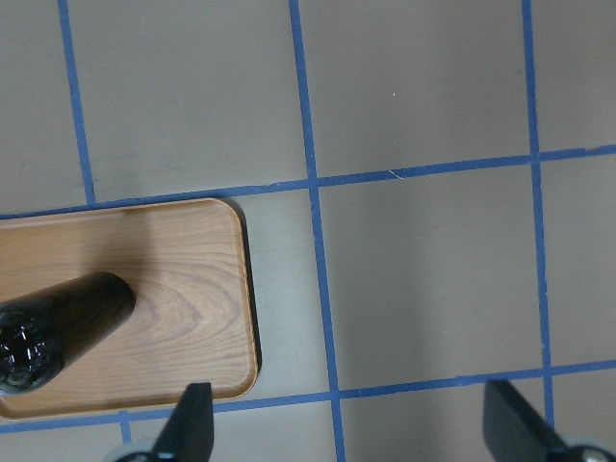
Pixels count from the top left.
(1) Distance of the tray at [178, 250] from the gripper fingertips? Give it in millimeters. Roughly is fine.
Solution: 369mm
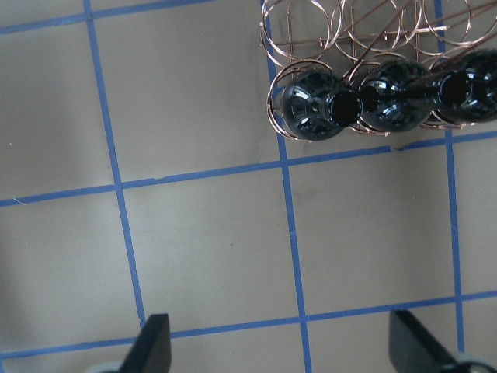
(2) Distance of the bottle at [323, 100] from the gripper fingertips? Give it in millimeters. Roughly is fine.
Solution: 173mm
